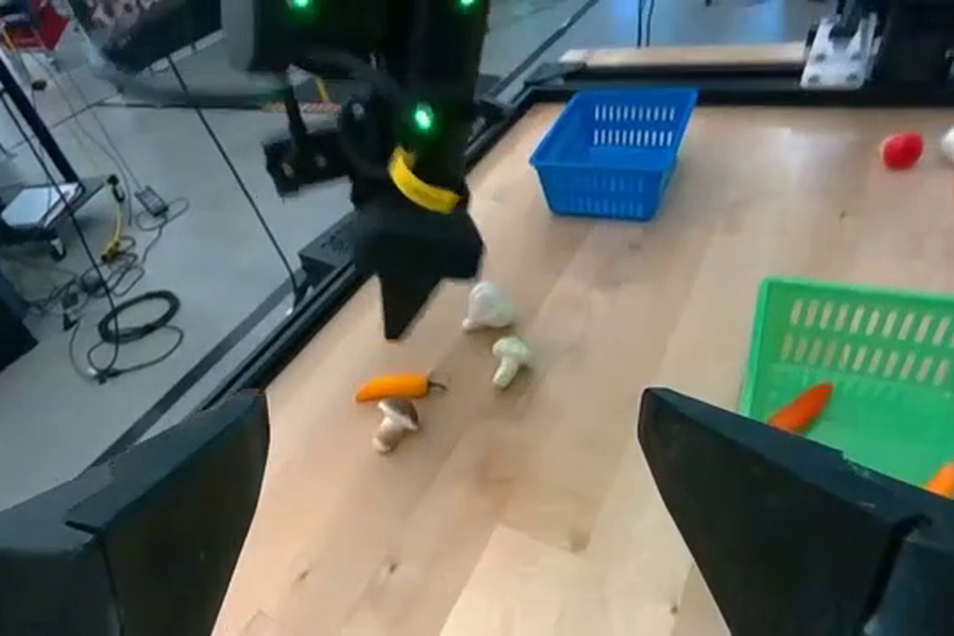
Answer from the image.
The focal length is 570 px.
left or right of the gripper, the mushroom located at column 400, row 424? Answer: Left
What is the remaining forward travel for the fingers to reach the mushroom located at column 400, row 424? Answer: 227 mm
